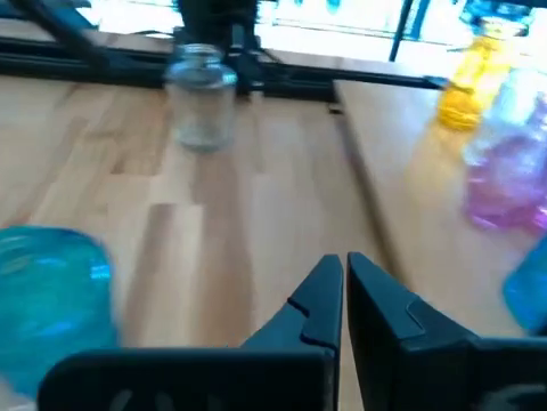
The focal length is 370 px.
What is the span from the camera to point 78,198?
33.8 centimetres

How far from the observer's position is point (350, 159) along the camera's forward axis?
423mm

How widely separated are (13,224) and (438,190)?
1.159 feet

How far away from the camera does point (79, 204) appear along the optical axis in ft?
1.089

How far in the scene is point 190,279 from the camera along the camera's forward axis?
0.931ft

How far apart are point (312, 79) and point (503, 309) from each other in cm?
41.4

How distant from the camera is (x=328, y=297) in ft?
0.245

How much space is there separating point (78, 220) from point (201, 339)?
15.1 centimetres

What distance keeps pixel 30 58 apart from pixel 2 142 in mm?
163

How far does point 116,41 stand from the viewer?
1.970ft

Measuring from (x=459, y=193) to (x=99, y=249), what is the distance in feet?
0.936

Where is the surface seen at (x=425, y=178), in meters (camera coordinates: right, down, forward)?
(0.141, -0.025, 0.331)

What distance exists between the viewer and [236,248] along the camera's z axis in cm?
31.0

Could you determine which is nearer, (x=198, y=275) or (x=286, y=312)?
(x=286, y=312)

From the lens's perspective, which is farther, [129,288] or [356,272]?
[129,288]

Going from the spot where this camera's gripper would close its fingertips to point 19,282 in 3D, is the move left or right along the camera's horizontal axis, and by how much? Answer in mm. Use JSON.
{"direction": "left", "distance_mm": 130}

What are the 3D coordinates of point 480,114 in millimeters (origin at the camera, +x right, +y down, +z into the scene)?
(228, -100, 388)

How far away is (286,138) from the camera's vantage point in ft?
1.453

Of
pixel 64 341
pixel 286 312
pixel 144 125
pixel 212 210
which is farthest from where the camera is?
pixel 144 125

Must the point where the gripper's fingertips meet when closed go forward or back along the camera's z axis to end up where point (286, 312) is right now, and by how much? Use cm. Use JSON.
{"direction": "back", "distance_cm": 3.8}

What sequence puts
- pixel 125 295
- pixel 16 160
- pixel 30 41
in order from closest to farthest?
pixel 125 295 < pixel 16 160 < pixel 30 41

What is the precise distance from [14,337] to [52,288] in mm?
23

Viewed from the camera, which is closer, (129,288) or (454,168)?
(129,288)

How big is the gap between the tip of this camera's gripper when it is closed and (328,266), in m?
0.017

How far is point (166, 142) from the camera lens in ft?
1.354

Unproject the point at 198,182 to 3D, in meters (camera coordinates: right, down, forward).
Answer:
(-0.071, -0.023, 0.369)

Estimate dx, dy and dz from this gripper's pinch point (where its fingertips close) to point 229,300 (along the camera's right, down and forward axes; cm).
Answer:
(-5.2, 5.0, 16.5)
